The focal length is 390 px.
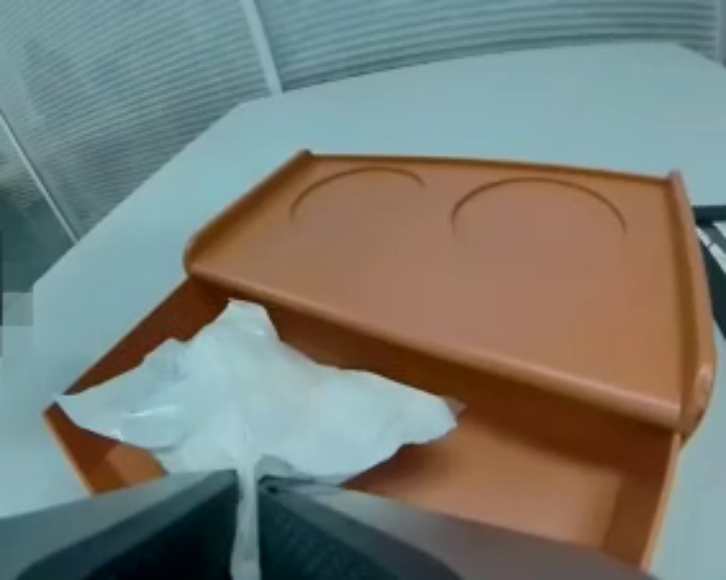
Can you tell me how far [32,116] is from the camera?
960 mm

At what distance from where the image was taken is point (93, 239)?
44.2 centimetres

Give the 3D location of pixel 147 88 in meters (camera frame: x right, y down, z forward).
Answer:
(-0.579, -0.582, 0.897)

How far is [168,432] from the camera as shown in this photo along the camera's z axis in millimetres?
111

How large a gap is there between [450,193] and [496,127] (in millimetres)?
290

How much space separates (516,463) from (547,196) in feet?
0.432

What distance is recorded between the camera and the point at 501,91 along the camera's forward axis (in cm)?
56.0

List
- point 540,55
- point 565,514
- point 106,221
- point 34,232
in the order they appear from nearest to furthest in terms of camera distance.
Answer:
point 565,514 < point 106,221 < point 540,55 < point 34,232

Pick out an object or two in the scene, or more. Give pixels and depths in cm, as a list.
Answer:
- box (550, 270): 16.6 cm
- tissue (244, 393): 11.8 cm

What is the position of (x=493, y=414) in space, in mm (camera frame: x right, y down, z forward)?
(56, 52, 165)

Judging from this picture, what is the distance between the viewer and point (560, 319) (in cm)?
14.6

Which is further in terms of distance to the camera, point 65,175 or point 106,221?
point 65,175

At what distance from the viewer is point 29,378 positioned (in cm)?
25.3

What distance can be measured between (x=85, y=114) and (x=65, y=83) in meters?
0.122

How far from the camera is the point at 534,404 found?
0.467 ft

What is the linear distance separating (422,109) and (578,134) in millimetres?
229

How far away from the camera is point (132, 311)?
0.304 metres

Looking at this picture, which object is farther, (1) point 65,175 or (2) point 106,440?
(1) point 65,175
